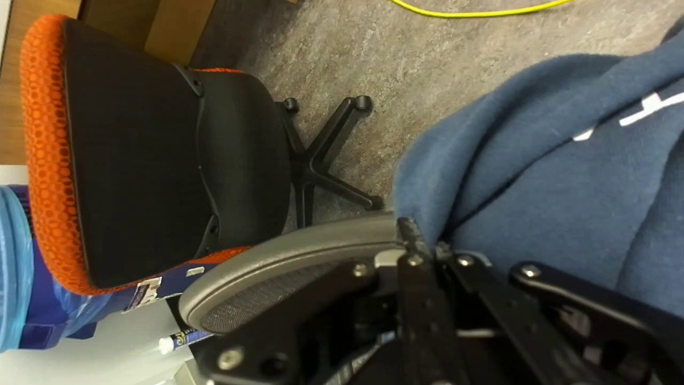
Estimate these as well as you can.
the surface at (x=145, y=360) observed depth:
1567mm.
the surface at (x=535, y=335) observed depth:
86mm.
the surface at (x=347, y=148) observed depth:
1266mm.
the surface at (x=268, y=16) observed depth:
1459mm.
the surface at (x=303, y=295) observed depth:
108mm.
